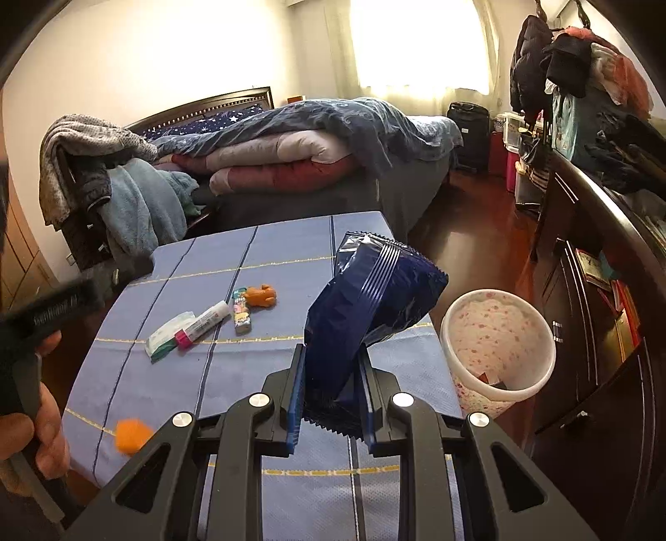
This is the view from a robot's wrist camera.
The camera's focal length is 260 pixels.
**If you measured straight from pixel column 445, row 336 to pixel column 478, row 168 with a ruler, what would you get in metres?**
About 2.567 m.

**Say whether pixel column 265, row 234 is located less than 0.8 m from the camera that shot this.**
Yes.

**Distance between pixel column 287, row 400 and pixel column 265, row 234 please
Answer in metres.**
About 0.472 m.

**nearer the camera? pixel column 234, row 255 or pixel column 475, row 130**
Pixel column 234, row 255.

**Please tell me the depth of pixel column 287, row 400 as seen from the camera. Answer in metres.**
About 0.074 m.

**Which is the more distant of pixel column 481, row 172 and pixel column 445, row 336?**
Pixel column 481, row 172.

